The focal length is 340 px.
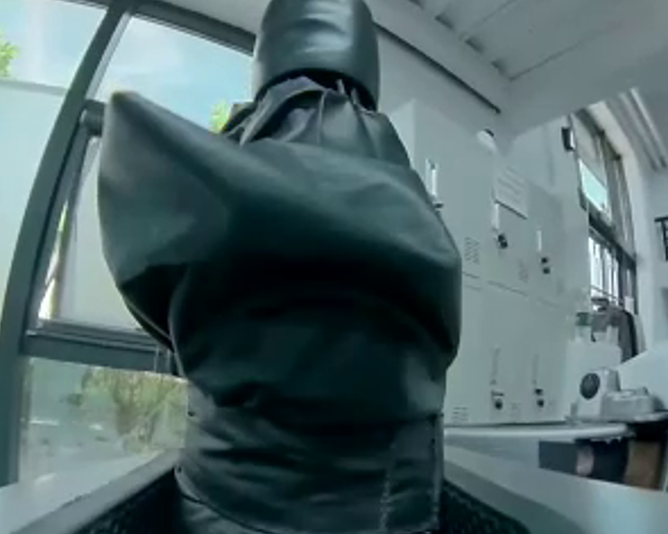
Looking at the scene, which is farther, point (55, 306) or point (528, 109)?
point (528, 109)

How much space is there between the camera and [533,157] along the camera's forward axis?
2.251 metres

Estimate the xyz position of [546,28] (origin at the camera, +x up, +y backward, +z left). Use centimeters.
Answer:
(128.7, -153.2, -117.9)

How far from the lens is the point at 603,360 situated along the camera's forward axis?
50.02 inches

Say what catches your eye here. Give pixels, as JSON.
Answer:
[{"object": "folded black umbrella", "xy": [290, 365]}]

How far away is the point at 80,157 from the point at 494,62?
224.5 cm

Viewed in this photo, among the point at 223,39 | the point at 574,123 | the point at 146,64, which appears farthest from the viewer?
the point at 574,123

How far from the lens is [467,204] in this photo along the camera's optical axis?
928 millimetres

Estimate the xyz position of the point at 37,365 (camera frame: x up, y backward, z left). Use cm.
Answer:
(-32.3, -85.4, 97.3)

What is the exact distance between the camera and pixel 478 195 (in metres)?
0.966

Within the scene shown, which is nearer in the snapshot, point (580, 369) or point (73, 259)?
point (73, 259)

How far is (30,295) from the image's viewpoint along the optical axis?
0.823 metres

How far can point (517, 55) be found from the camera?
5.826 ft

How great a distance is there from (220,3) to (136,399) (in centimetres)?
169.2

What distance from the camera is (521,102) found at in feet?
6.423

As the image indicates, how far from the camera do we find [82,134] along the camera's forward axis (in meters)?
0.979

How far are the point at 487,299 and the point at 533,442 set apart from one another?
2.780 ft

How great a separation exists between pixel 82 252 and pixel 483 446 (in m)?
1.375
